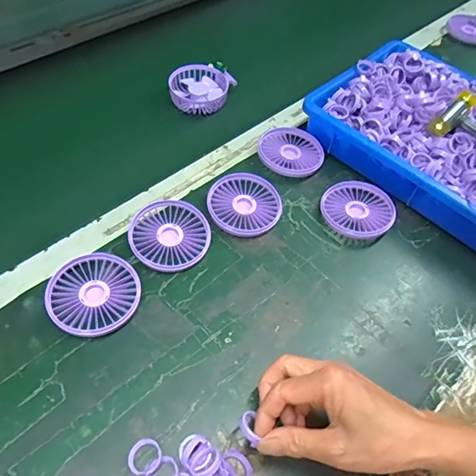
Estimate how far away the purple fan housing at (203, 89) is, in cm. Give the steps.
Edges: (168, 83), (237, 83)
Physical size ≈ 10.7 cm
Apparent size = 237 - 168 = 69 px
Focal length ≈ 420 px
Depth = focal length * physical size / apparent size = 420 * 10.7 / 69 = 65.1 cm
